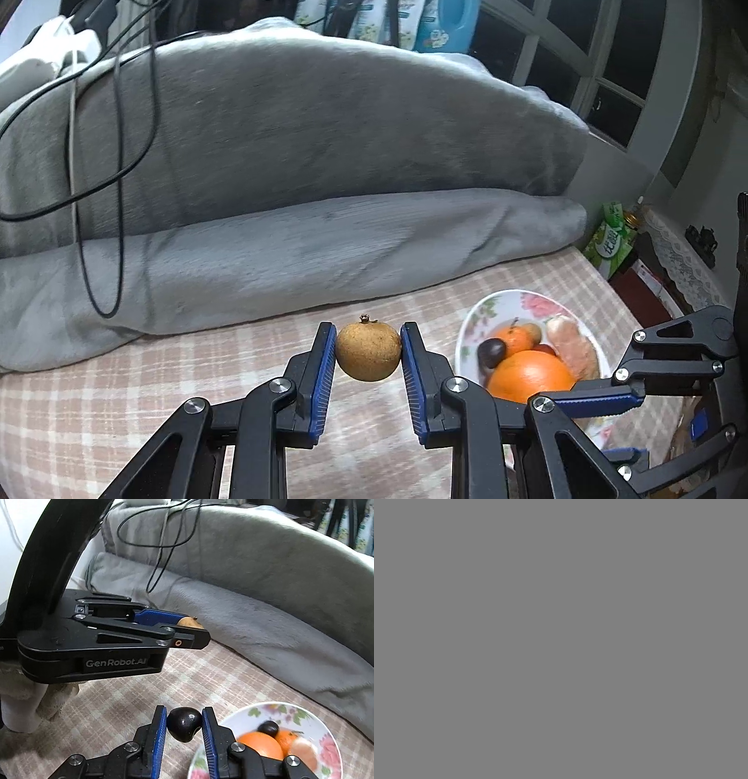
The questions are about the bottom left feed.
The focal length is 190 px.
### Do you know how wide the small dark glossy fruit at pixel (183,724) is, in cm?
Probably around 2.3 cm.

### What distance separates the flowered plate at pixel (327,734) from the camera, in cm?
Roughly 15.4 cm.

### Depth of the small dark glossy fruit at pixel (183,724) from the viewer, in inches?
4.6 in, roughly.

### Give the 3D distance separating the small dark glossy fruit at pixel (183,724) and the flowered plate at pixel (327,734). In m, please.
Best guess: 0.178 m.

